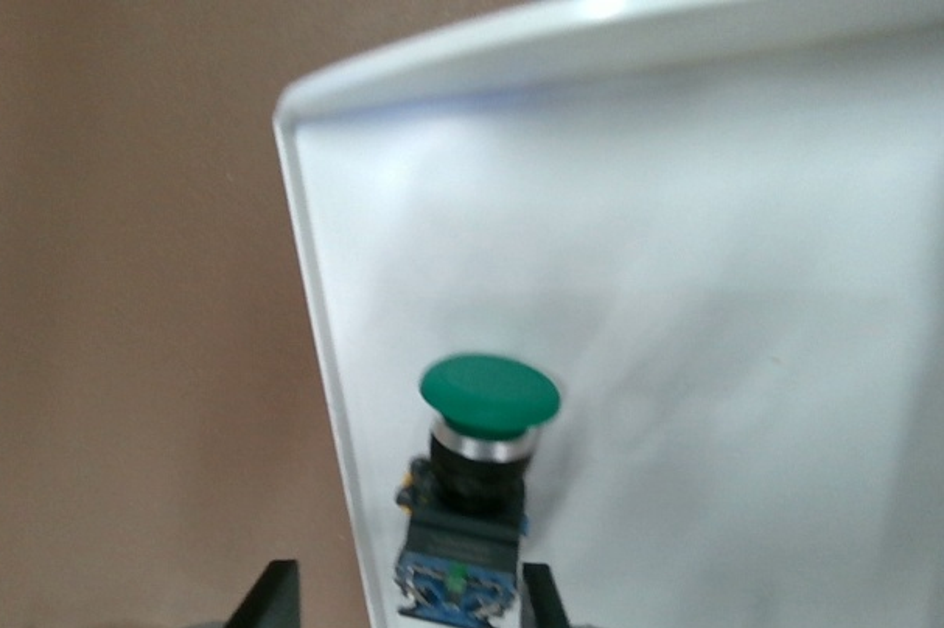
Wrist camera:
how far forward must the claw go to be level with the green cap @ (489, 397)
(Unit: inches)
about 2.4 inches
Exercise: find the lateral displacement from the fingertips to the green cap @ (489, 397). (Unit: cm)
2.4 centimetres to the right
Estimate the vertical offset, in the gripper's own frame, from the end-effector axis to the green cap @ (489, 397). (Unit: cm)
4.5 centimetres up
